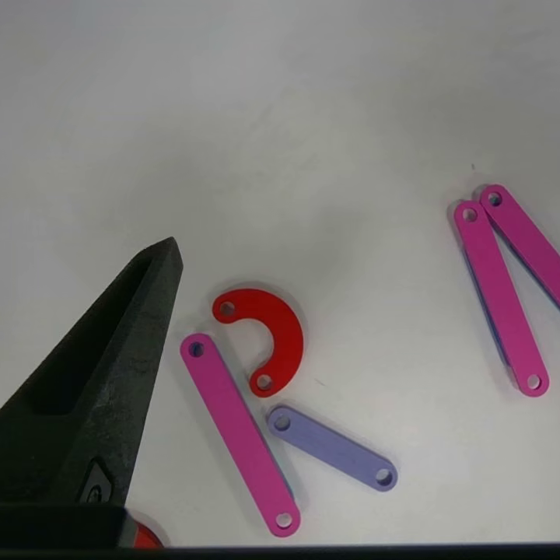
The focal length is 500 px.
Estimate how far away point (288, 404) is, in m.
0.311
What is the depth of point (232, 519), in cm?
30.3
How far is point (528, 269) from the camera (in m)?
0.328
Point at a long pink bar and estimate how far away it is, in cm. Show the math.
Position in the image: (512, 333)
Endpoints: (462, 203), (536, 396)
Apparent size = √((536 - 462)² + (396 - 203)²) = 207 px
Physical size ≈ 13.0 cm
Depth = focal length × physical size / apparent size = 500 × 13.0 / 207 = 31.4 cm
